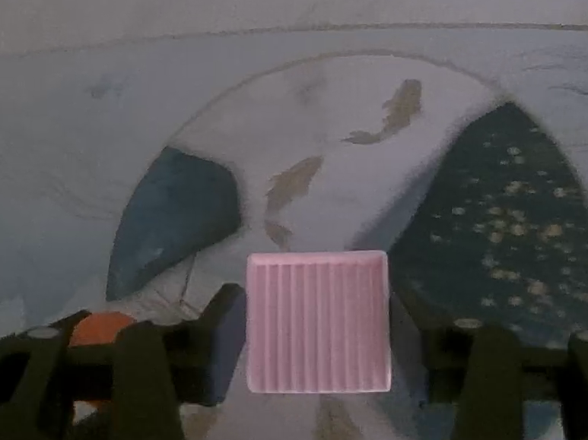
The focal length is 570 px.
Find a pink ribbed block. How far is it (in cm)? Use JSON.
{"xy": [316, 311], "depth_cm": 14.5}
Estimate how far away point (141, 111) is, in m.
0.34
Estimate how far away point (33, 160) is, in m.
0.34
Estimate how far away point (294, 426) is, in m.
0.23
